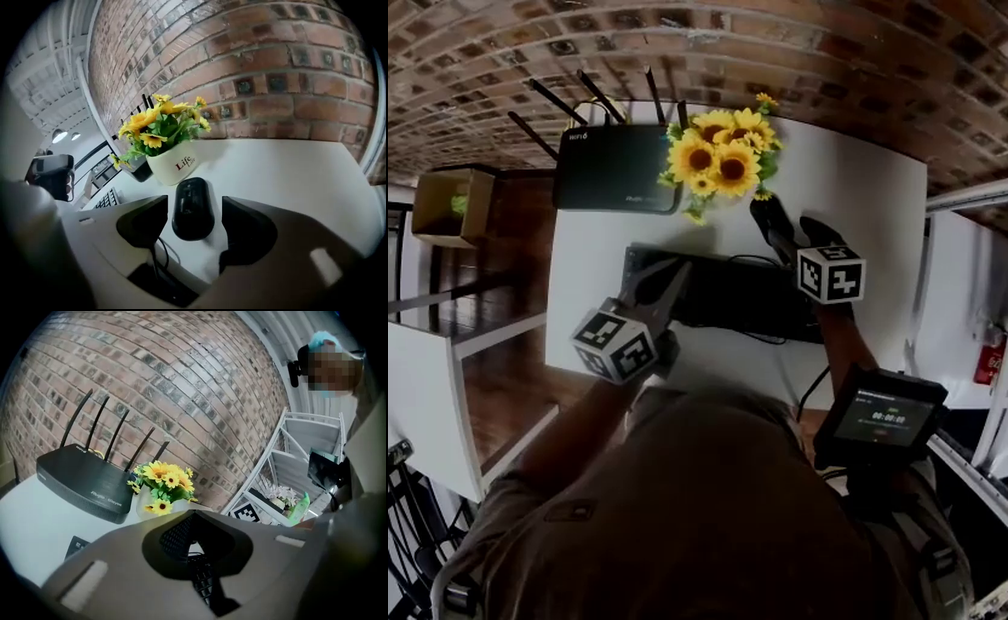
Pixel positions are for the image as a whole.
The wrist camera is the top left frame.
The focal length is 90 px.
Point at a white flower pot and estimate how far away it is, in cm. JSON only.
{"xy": [175, 165], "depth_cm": 18.4}
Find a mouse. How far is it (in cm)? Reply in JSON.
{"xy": [193, 211], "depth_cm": 10.8}
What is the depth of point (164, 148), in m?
0.177
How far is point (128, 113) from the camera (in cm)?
57.2
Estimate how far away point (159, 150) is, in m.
0.182
